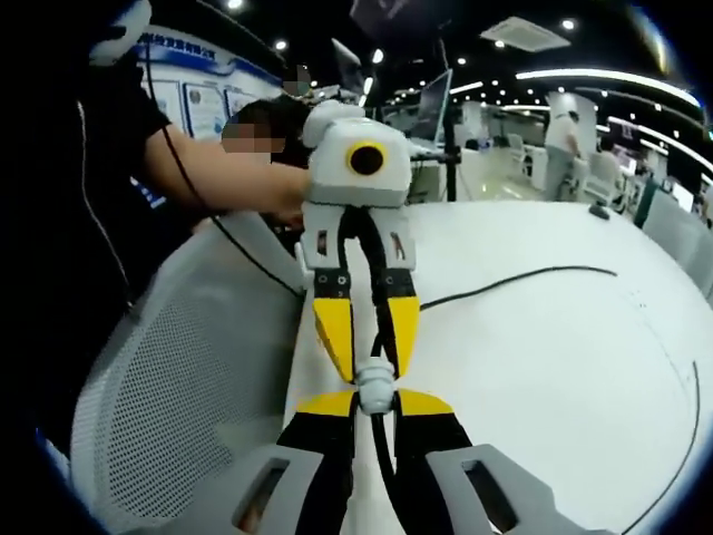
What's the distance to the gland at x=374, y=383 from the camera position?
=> 4.3 inches
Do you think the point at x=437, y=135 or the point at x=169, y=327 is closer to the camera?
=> the point at x=169, y=327
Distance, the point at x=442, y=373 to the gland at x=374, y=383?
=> 5.6 inches
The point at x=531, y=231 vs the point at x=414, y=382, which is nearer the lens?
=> the point at x=414, y=382
